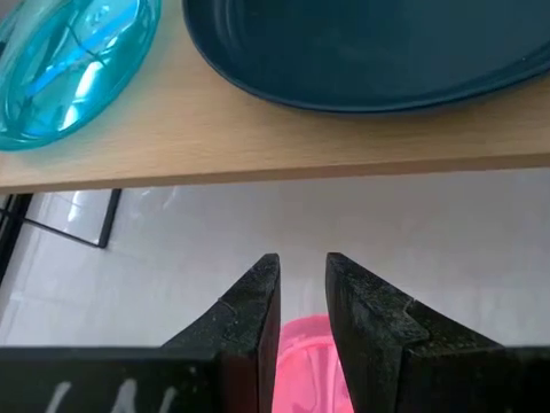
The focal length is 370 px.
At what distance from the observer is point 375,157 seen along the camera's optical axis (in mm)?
151

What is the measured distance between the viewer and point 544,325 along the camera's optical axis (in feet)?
0.764

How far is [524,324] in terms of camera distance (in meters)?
0.237

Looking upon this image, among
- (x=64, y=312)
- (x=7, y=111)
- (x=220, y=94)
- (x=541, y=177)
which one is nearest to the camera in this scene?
(x=220, y=94)

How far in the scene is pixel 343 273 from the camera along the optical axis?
0.293ft

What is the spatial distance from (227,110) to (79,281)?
285 millimetres

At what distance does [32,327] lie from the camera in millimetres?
373

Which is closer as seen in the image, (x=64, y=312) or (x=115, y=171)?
(x=115, y=171)

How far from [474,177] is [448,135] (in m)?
0.160

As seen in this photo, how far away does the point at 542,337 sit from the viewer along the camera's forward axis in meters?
0.231

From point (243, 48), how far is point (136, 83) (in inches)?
3.42

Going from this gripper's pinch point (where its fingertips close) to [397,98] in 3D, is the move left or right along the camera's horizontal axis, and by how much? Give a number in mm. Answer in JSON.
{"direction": "right", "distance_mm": 35}

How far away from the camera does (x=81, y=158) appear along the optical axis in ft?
0.689

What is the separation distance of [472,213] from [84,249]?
367 millimetres

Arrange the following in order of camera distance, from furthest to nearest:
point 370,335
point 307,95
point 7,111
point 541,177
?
point 541,177 → point 7,111 → point 307,95 → point 370,335

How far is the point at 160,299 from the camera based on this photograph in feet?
1.096

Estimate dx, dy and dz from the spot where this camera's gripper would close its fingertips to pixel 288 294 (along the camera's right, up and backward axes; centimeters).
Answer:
(0.2, -5.0, -18.7)

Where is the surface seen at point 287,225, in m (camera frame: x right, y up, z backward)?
(0.010, -0.016, -0.319)

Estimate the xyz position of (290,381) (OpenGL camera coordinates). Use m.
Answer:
(0.011, -0.128, -0.271)

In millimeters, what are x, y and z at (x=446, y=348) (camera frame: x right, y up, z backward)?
(26, -22, -56)

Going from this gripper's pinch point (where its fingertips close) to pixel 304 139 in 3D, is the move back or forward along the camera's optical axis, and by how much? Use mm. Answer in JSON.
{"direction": "forward", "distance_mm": 56}

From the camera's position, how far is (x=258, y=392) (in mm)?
64

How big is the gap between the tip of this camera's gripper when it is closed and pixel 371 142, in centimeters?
7.2

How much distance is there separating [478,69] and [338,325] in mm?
104

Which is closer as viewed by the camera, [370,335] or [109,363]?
[109,363]

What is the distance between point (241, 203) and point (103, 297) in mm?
164
